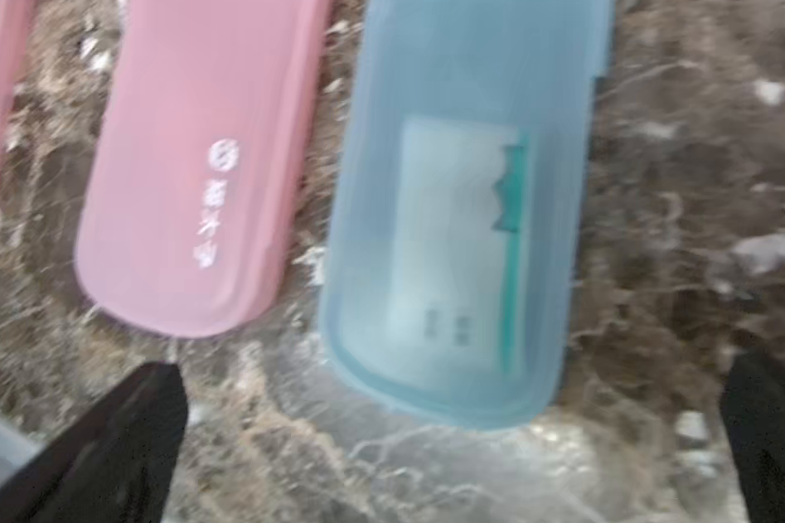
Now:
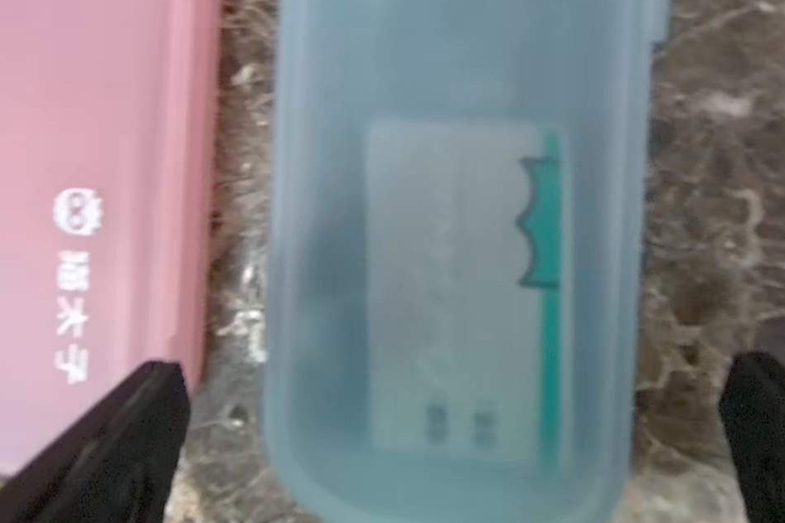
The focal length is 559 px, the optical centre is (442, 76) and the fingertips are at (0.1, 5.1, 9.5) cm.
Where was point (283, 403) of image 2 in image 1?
[333, 295]
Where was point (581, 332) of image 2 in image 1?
[533, 268]
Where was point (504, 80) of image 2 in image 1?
[496, 94]
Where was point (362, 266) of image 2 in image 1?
[393, 208]
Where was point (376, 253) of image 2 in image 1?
[403, 200]
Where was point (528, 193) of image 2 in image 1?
[504, 167]
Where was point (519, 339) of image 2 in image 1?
[490, 267]
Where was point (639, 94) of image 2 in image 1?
[584, 109]
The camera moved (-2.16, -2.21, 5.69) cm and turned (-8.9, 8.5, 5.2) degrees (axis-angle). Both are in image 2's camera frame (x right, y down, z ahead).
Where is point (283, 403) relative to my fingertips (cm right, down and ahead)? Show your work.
Match in image 1: (333, 295)
Lens distortion: small
With the camera's turn undone = (333, 295) rotated by (8.9, -8.5, -5.2) degrees = (268, 218)
Disparity in y = 218 - 403 = -185 px
Pixels from centre = 218 - 76 = 142 px
Depth = (focal length · move down - pixels from centre · move ahead) / disparity = (559 · (-2.21) - 142 · 5.69) / (-185) = (-1235.39 - 807.98) / (-185) = -2043.37 / (-185) = 11.0 cm
Right of the camera ≈ -3.2 cm
Down from the camera ≈ 6.0 cm
Offset = (right, down, depth) - fingertips = (-3.2, 6.0, 11.0) - (0.1, 5.1, 9.5) = (-3.3, 0.9, 1.5) cm
Is that point where the fingertips would close? maybe
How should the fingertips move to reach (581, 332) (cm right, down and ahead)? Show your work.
Match in image 1: (533, 268)
Lens distortion: small
With the camera's turn undone = (533, 268) rotated by (8.9, -8.5, -5.2) degrees = (460, 168)
Disparity in y = 168 - 332 = -164 px
Pixels from centre = 168 - 76 = 92 px
Depth = (focal length · move down - pixels from centre · move ahead) / disparity = (559 · (-2.21) - 92 · 5.69) / (-164) = (-1235.39 - 523.48) / (-164) = -1758.87 / (-164) = 10.7 cm
Right of the camera ≈ 2.7 cm
Down from the camera ≈ 4.6 cm
Offset = (right, down, depth) - fingertips = (2.7, 4.6, 10.7) - (0.1, 5.1, 9.5) = (2.6, -0.5, 1.2) cm
Is that point where the fingertips would close? maybe
